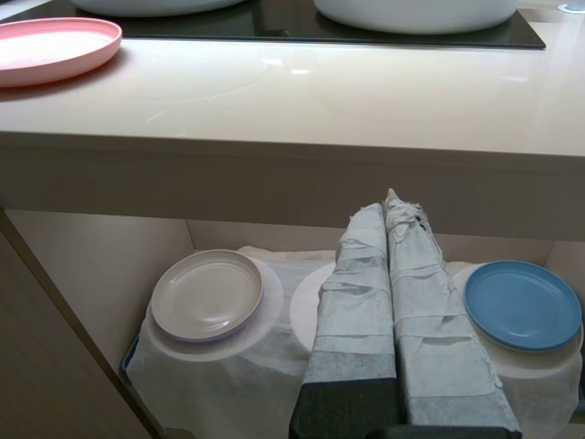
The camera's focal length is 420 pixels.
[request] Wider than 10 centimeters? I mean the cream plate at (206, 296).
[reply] yes
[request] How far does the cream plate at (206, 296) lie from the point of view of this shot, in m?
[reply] approx. 0.751 meters
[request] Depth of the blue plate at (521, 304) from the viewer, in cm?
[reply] approx. 74.0 centimeters
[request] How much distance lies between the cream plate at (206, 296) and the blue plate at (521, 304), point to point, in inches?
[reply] approx. 21.9 inches
